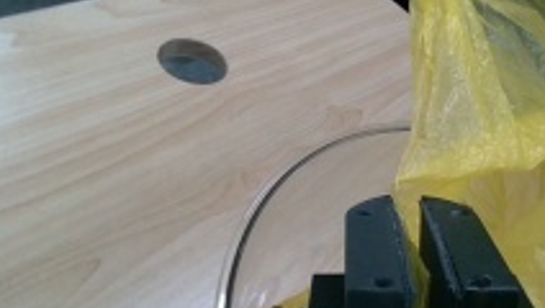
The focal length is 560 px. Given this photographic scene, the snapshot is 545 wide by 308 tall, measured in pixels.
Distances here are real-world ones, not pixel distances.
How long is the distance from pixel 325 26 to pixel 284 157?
172mm

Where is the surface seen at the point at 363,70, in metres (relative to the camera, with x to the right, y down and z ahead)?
(0.078, -0.070, 0.472)

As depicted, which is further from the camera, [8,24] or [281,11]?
[281,11]

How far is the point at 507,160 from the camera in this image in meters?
0.12

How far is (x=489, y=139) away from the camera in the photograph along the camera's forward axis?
0.12 meters

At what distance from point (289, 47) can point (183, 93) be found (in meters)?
0.11

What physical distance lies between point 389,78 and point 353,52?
0.127ft

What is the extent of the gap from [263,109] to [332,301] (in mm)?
326

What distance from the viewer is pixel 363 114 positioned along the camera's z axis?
0.43 m

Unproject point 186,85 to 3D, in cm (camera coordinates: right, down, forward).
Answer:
(-5.7, -4.6, 40.0)

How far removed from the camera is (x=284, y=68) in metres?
0.44

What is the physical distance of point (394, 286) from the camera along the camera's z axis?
75 mm

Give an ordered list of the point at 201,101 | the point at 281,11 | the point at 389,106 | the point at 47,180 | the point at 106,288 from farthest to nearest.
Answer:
the point at 281,11 → the point at 389,106 → the point at 201,101 → the point at 47,180 → the point at 106,288

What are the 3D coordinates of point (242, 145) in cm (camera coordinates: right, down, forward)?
(-1.8, -0.5, 37.6)

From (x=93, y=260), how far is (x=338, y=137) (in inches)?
7.50

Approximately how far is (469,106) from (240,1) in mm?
391

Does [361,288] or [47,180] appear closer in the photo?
[361,288]

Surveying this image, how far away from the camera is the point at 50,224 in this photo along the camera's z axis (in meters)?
0.30

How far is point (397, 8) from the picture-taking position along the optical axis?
558 mm

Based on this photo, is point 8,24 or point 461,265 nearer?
point 461,265

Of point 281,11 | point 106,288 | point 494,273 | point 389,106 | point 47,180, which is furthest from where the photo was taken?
point 281,11

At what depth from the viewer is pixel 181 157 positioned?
1.160 feet

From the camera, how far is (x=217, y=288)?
0.974 ft
